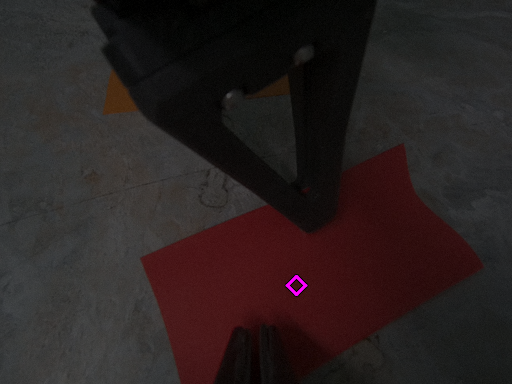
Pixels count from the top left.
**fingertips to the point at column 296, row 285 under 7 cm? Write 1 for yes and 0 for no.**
1

